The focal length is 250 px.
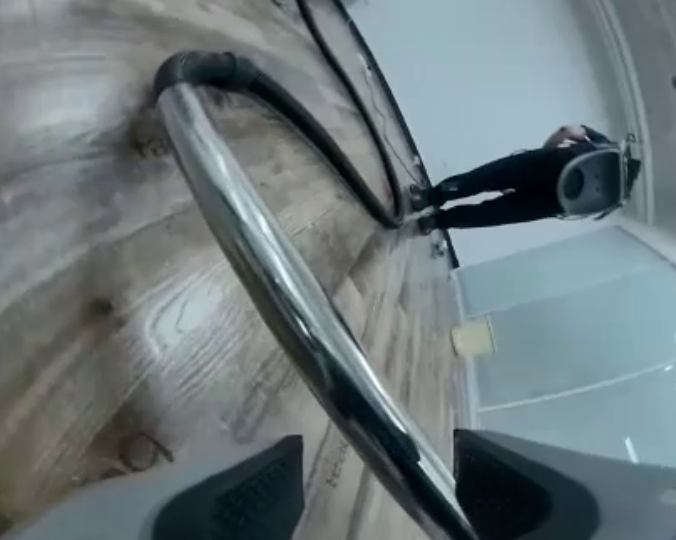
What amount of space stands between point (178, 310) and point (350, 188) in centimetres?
50.8

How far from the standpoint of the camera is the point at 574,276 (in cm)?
195.6

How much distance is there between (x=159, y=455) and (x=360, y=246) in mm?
486

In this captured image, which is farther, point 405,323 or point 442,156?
point 442,156

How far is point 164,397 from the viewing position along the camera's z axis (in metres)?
0.148

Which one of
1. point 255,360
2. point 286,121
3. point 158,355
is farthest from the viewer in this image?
point 286,121

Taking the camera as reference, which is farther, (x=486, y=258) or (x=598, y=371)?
(x=486, y=258)

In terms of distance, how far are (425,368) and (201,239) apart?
72.8cm

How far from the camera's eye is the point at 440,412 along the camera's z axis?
747 millimetres

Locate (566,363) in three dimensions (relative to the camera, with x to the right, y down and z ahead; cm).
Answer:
(161.9, 60.8, 127.8)

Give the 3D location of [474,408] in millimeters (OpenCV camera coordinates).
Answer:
(930, 938, 1399)

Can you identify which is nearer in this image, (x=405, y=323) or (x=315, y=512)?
(x=315, y=512)

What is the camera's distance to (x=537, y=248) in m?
2.736

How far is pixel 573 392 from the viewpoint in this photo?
1.082 m

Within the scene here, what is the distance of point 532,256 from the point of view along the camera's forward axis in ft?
8.692

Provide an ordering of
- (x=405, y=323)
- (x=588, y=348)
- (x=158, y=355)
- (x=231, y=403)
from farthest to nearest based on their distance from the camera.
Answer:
(x=588, y=348)
(x=405, y=323)
(x=231, y=403)
(x=158, y=355)

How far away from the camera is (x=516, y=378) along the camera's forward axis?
1.424 meters

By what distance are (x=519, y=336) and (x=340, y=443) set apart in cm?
212.9

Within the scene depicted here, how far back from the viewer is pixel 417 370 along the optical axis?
2.119ft

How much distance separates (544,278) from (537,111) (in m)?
2.013

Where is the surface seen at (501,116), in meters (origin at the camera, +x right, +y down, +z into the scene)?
(1.808, -1.900, 2.461)

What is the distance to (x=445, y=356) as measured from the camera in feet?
3.598

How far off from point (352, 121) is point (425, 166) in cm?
251.5
